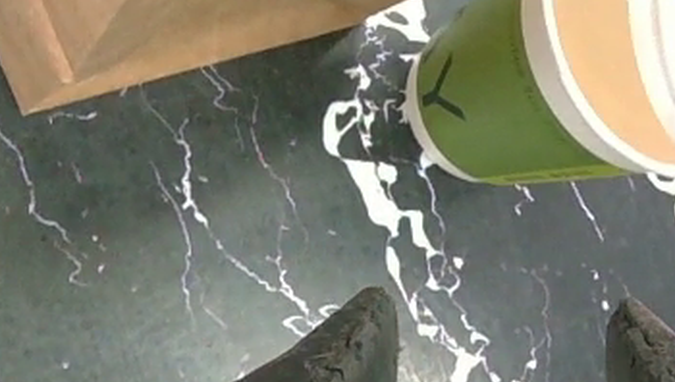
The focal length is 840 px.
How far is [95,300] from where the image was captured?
0.879 feet

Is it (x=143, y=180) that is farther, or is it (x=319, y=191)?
(x=319, y=191)

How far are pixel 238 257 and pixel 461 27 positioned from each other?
105mm

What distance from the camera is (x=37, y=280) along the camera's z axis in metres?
0.263

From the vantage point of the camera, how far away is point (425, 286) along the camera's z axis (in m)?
0.309

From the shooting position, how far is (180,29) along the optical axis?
267mm

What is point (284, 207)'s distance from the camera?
293 millimetres

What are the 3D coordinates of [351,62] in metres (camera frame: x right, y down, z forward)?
(0.006, -0.047, 0.310)

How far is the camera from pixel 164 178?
0.281 meters

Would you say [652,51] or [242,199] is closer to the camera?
[652,51]

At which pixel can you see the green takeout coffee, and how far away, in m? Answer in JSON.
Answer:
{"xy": [500, 101], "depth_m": 0.248}

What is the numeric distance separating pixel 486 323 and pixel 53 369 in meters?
0.148

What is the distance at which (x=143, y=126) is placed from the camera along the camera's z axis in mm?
281

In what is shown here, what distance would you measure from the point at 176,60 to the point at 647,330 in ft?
0.655

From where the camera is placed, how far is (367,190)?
30.6 centimetres

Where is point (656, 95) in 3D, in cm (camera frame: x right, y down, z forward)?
(7.6, -2.3, 19.1)

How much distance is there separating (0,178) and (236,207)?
68 mm

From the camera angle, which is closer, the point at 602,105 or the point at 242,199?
the point at 602,105
